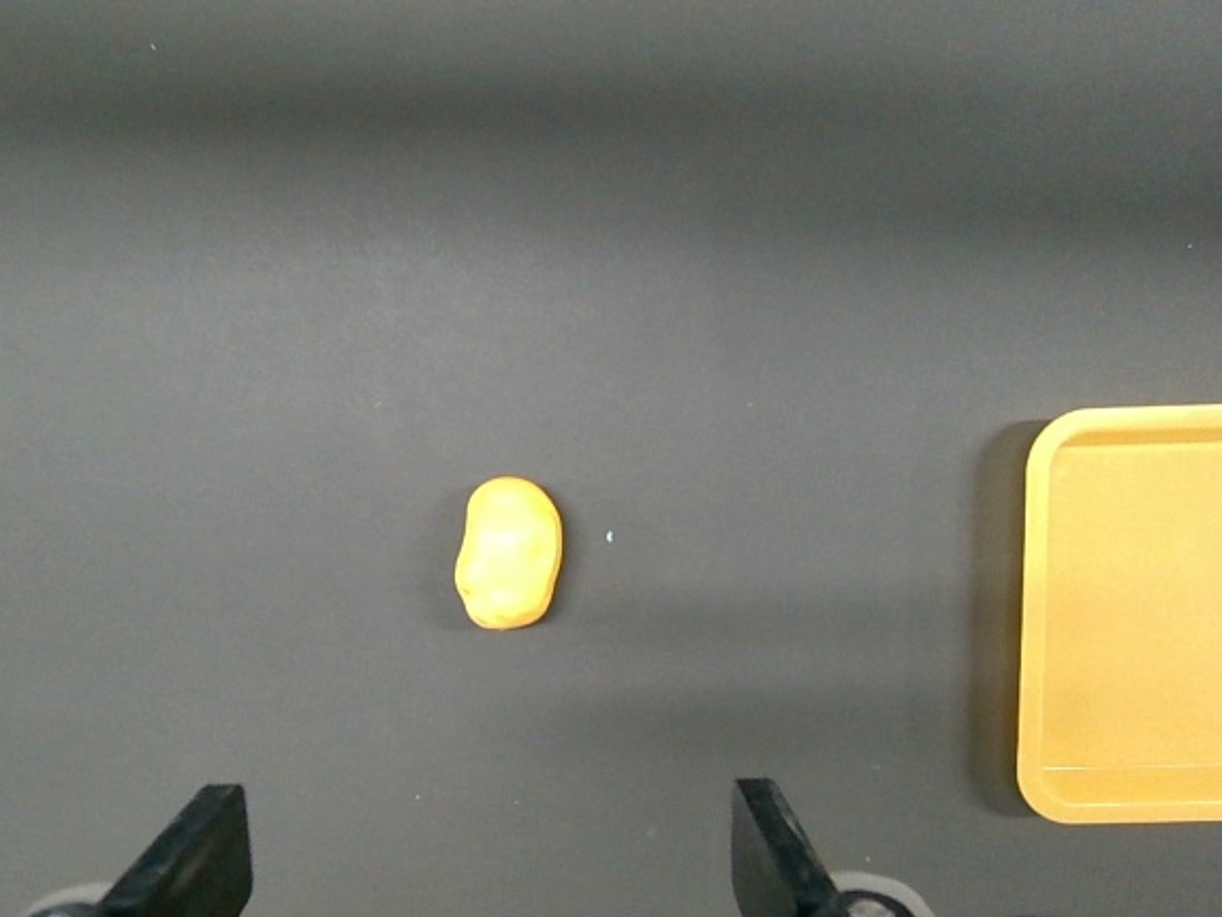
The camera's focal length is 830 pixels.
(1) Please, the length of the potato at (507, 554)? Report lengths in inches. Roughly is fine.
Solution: I'd guess 4 inches.
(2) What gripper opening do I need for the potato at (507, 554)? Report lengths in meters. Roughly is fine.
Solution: About 0.06 meters across.
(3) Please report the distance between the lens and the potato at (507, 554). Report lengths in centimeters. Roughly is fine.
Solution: It's roughly 49 centimeters from the lens.
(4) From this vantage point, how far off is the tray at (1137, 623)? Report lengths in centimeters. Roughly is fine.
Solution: It's roughly 53 centimeters from the lens.
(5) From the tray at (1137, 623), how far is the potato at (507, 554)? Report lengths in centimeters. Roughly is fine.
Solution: About 41 centimeters, straight-line.
